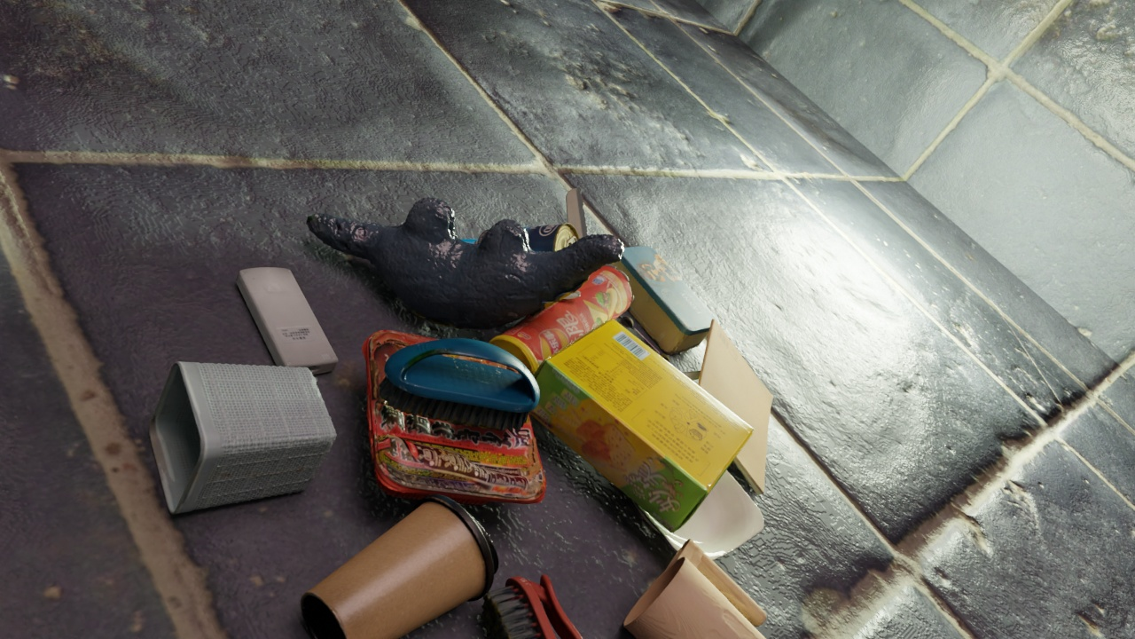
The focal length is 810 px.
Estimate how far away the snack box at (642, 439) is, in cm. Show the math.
Edges: (547, 359), (713, 489)
True size across the line of sight ≈ 22.5 cm
Size in the image = sqrt((713 - 547)^2 + (489 - 359)^2) = 211 px
Depth = focal length * true size / size in the image = 810 * 22.5 / 211 = 86.4 cm
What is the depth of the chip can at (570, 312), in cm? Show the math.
Edges: (509, 352), (627, 277)
True size across the line of sight ≈ 16.5 cm
Size in the image = sqrt((627 - 509)^2 + (352 - 277)^2) = 140 px
Depth = focal length * true size / size in the image = 810 * 16.5 / 140 = 95.5 cm
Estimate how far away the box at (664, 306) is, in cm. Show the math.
Edges: (623, 252), (704, 339)
True size across the line of sight ≈ 16.9 cm
Size in the image = sqrt((704 - 623)^2 + (339 - 252)^2) = 119 px
Depth = focal length * true size / size in the image = 810 * 16.9 / 119 = 115.0 cm
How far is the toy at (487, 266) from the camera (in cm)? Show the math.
Edges: (305, 222), (585, 282)
True size across the line of sight ≈ 31.5 cm
Size in the image = sqrt((585 - 305)^2 + (282 - 222)^2) = 286 px
Depth = focal length * true size / size in the image = 810 * 31.5 / 286 = 89.2 cm
